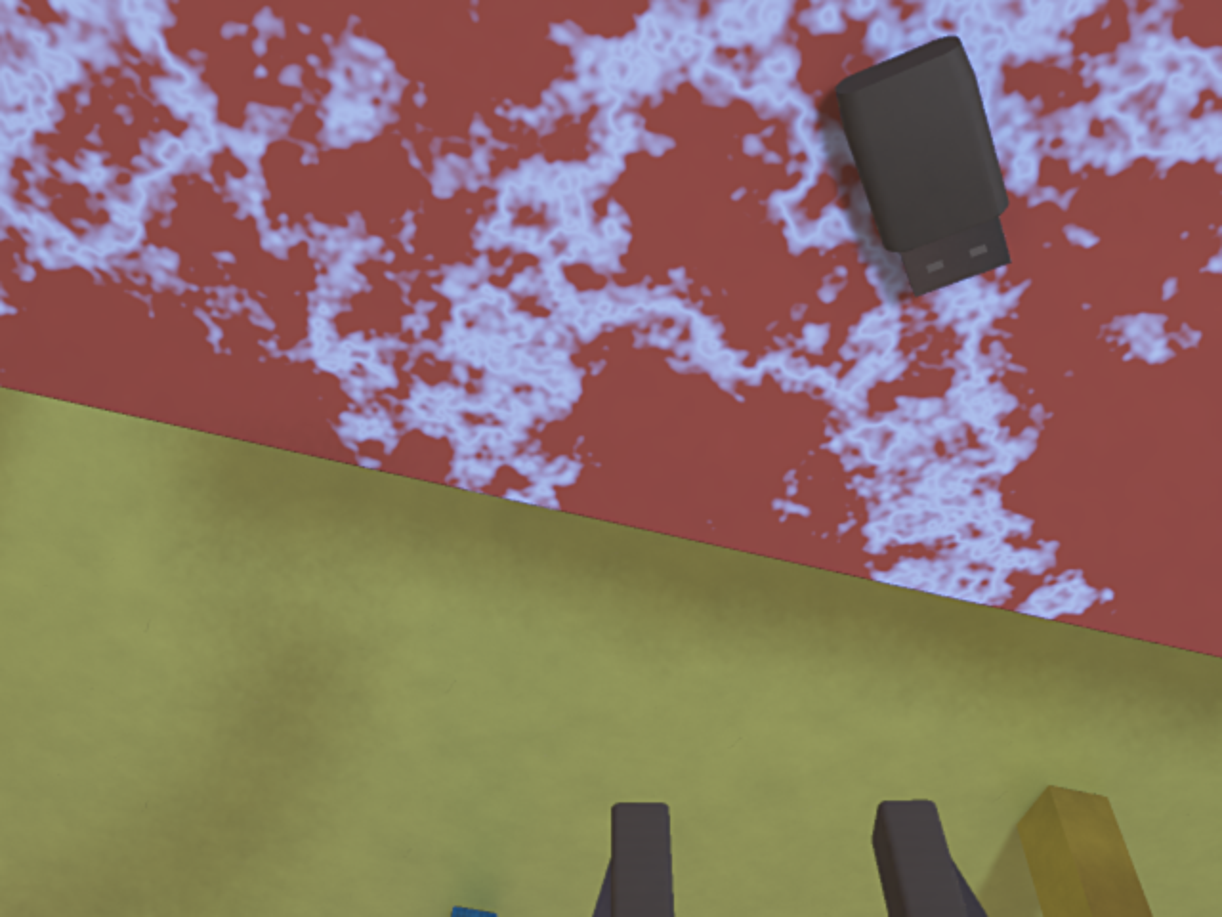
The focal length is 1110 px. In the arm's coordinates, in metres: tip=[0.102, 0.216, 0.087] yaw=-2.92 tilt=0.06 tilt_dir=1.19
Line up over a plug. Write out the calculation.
Plug: pixel (928, 163)
Where the gripper would land: (731, 395)
Offset right in the image ~ 0.027 m
Offset up in the image ~ 0.048 m
Image right, in the arm's axes = (cos(yaw), sin(yaw)) = (cos(-2.92), sin(-2.92)) = (-0.976, -0.220)
Image up, in the arm's axes = (-sin(yaw), cos(yaw)) = (0.220, -0.976)
Move = offset right * image right + offset up * image up = 0.027 * (-0.976, -0.220) + 0.048 * (0.220, -0.976) = (-0.016, -0.053) m
New position = tip + move = (0.102, 0.216) + (-0.016, -0.053) = (0.086, 0.163) m
Distance to move = sqrt((-0.016)**2 + (-0.053)**2) = 0.055 m
Lined up already (within 0.02 m)? 0.055 >= 0.02, so no
